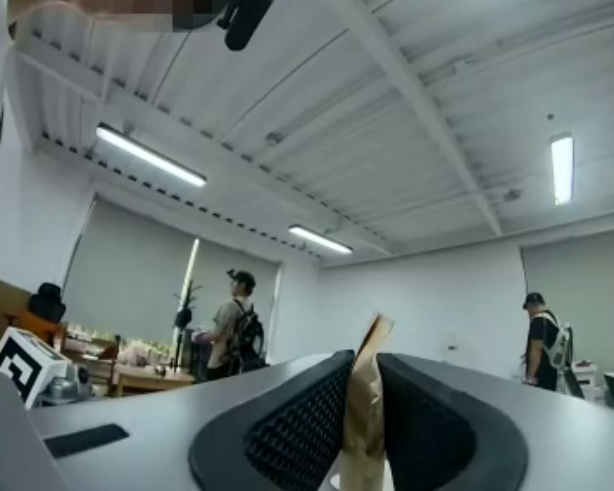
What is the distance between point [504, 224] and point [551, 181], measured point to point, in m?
1.12 m
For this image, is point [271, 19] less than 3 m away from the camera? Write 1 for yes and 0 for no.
1
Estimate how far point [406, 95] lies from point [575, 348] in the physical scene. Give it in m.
3.69 m
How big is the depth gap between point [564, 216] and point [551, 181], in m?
0.38 m
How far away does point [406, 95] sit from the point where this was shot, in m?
1.45 m
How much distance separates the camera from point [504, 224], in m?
3.08 m
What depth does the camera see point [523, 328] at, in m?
2.73 m
